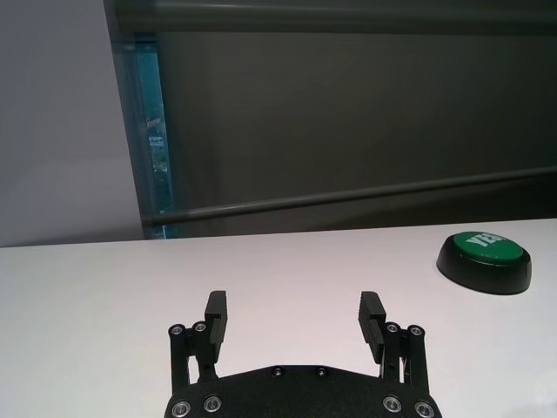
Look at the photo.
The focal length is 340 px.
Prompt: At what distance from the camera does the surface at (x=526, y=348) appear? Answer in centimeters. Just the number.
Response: 26.6

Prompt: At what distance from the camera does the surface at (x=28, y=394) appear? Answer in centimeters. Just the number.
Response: 24.0

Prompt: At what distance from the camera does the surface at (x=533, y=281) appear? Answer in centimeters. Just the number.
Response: 35.4

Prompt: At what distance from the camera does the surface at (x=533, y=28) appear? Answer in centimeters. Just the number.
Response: 83.9

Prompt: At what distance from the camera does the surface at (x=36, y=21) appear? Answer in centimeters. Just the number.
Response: 42.9

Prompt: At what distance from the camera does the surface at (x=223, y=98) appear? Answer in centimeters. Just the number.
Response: 80.2

